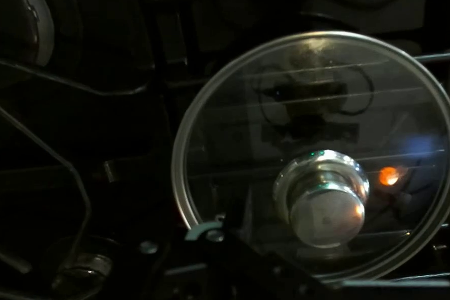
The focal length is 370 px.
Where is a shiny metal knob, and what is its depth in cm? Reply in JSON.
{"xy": [320, 191], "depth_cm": 20.5}
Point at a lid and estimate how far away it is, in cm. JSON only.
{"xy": [315, 105], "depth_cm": 24.0}
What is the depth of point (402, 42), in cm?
26.7
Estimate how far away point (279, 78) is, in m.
0.23
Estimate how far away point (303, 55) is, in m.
0.22
